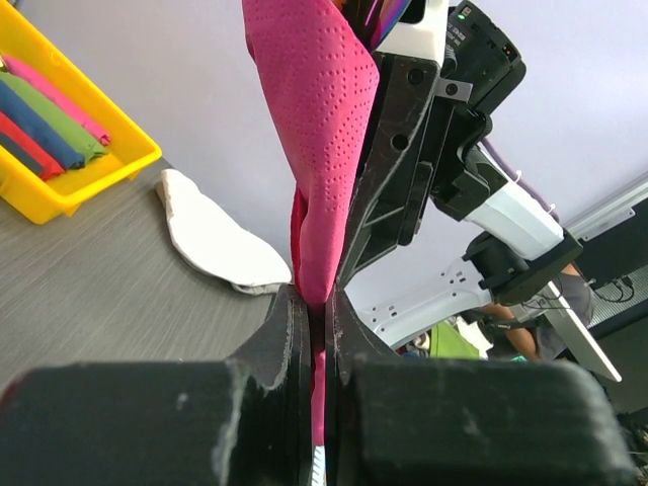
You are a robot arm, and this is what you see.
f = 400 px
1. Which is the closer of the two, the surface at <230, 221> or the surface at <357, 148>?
The surface at <357, 148>
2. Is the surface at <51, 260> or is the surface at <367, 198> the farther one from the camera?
The surface at <51, 260>
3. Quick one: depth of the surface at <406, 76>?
About 18.4 centimeters
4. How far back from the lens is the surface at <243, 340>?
About 61.8 centimeters
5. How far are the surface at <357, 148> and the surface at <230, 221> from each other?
About 68.1 centimeters
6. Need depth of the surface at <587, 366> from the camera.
About 102.8 centimeters
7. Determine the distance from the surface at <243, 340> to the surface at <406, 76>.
About 51.6 centimeters
